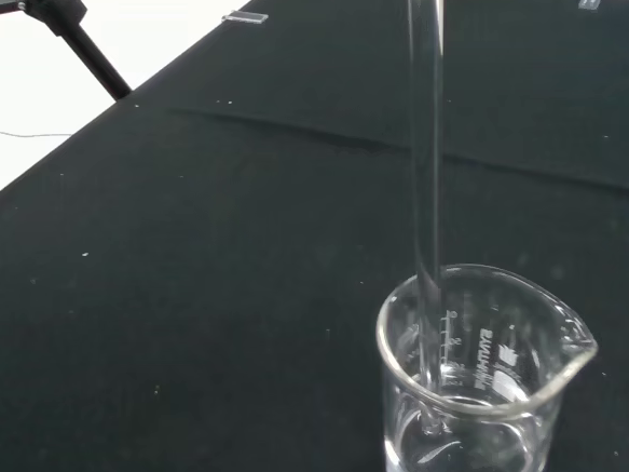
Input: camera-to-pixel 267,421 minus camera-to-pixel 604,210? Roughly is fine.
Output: Around -10 cm
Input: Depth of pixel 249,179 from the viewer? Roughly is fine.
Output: Around 47 cm
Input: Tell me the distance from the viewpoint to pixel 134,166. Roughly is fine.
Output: Around 50 cm
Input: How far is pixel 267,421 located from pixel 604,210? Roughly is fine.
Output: Around 25 cm
